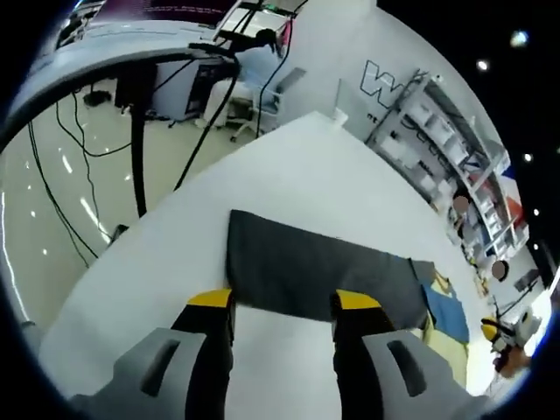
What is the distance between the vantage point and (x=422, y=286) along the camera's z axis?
0.252 meters

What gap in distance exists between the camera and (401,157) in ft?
6.342

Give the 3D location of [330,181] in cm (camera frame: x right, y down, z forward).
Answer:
(8.6, -5.2, 33.2)

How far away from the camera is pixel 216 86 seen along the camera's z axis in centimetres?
137.6

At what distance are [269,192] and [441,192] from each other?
2.611m

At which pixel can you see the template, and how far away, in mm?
(324, 276), 178 mm

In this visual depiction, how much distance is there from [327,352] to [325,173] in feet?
0.986

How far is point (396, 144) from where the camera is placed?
5.622 ft

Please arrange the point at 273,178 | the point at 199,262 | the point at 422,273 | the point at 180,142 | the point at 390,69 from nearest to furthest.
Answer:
the point at 199,262 < the point at 273,178 < the point at 422,273 < the point at 180,142 < the point at 390,69

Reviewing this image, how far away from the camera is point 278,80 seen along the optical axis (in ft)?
5.729

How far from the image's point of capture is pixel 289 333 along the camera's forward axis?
0.123 m

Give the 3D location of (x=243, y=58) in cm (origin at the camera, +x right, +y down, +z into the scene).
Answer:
(-36.8, -139.8, 126.2)

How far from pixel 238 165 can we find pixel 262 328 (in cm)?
19.1

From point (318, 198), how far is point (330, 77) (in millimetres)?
2368

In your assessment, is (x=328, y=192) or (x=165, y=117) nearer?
(x=328, y=192)

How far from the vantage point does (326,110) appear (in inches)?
85.47

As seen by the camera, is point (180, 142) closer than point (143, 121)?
No

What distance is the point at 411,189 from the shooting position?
846 millimetres
